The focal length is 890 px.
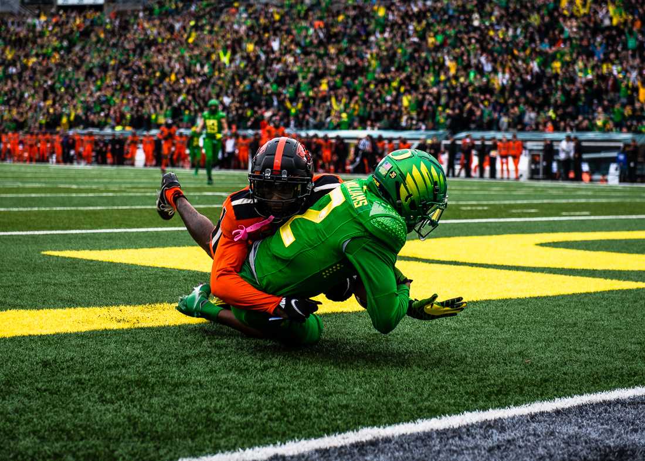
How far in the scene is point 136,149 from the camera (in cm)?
3650

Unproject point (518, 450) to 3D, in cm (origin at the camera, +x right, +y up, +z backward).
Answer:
(51, -58, -233)

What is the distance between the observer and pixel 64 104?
4406 centimetres

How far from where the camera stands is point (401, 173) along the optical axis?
11.0ft

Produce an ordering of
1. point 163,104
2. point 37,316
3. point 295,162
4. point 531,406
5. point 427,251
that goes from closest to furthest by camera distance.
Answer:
point 531,406 → point 295,162 → point 37,316 → point 427,251 → point 163,104

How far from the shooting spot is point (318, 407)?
272 centimetres

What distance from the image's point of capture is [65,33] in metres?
48.8

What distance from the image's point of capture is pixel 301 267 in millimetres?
3475

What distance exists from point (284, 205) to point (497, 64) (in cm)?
2712

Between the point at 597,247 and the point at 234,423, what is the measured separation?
6.22 meters

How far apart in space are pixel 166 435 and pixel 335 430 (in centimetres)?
47

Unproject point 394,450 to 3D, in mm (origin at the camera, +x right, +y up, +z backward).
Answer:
(187, -572, -2312)

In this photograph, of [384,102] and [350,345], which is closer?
[350,345]

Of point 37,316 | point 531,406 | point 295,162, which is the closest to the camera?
point 531,406

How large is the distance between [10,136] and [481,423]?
40705 mm

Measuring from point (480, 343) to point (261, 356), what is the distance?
3.14 ft

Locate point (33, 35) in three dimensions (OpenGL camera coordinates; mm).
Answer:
(-16335, 11028, -50219)

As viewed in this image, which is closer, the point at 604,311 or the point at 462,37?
the point at 604,311

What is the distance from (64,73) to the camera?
1799 inches

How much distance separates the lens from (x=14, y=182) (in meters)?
18.8

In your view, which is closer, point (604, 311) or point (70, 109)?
point (604, 311)

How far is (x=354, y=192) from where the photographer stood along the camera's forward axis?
3443mm

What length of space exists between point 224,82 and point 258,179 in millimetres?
34713
